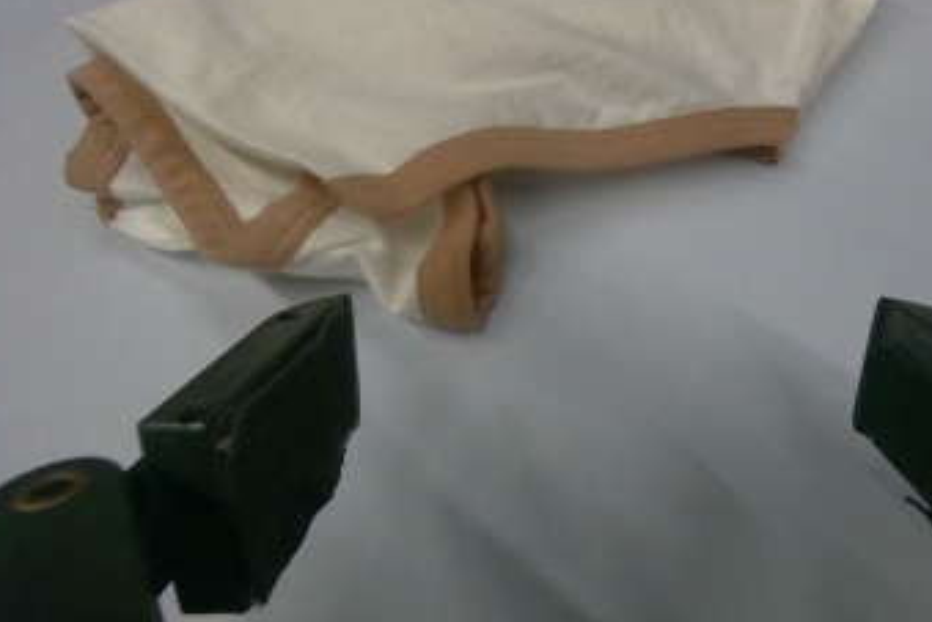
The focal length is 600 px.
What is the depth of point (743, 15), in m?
0.190
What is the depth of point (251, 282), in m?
0.146
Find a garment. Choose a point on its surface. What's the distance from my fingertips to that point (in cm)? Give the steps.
Where the fingertips would meet: at (593, 328), depth: about 11.2 cm
Garment: at (515, 59), depth: about 15.7 cm
Ahead = object depth - fingertip depth = 15.7 - 11.2 = 4.5 cm
Right of the fingertips: about -1.7 cm
Down from the fingertips: about -6.8 cm
Distance = sqrt(ahead^2 + right^2 + down^2) = sqrt(4.5^2 + (-1.7)^2 + (-6.8)^2) = 8.3 cm
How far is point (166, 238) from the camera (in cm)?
14.8
